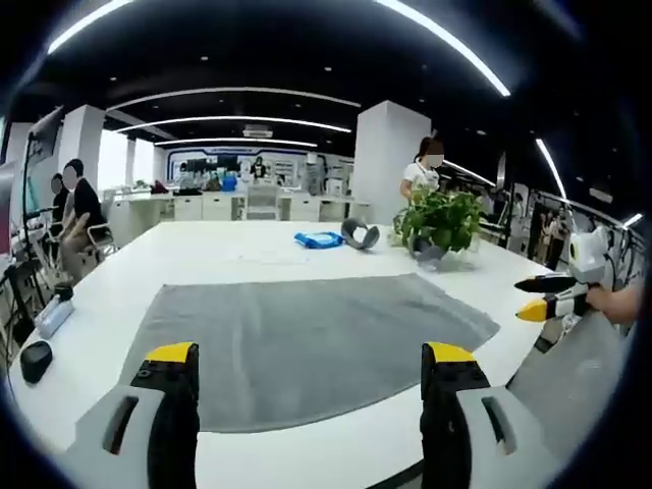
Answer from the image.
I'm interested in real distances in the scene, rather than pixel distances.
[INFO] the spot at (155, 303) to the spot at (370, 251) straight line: 0.729 meters
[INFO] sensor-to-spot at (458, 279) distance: 0.617 meters
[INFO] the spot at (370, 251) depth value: 0.826 meters
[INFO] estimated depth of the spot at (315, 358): 0.283 meters
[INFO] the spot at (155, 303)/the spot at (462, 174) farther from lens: the spot at (462, 174)
